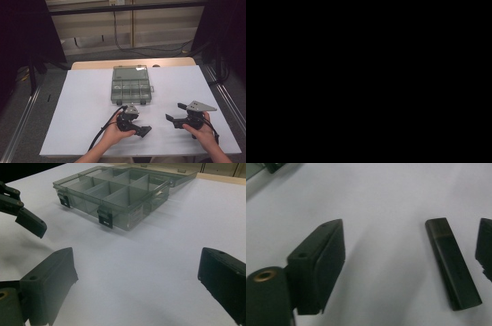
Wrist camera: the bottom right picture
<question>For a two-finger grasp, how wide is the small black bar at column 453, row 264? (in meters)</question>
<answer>I'd estimate 0.017 m.</answer>
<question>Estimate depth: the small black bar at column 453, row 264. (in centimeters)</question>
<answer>Around 12.5 cm.</answer>
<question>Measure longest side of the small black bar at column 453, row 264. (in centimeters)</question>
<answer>Around 6.0 cm long.</answer>
